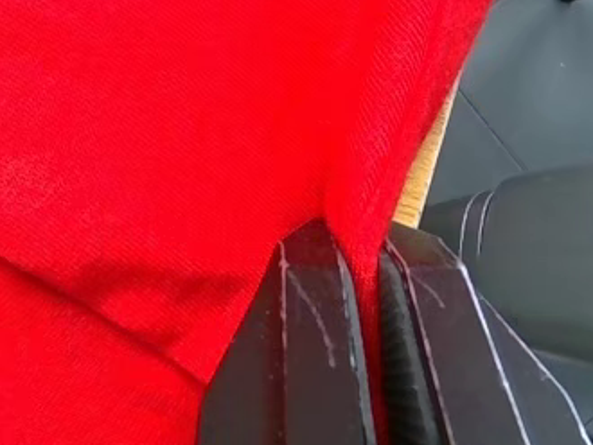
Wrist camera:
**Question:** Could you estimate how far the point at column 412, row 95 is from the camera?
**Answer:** Approximately 3.2 in.

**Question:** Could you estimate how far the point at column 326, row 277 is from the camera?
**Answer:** Approximately 2.9 in.

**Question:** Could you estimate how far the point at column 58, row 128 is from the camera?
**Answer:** Approximately 4.1 in.

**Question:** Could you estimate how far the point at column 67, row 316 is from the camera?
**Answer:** Approximately 3.9 in.

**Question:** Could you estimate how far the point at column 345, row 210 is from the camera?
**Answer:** Approximately 3.2 in.

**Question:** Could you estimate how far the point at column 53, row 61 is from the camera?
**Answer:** Approximately 4.2 in.

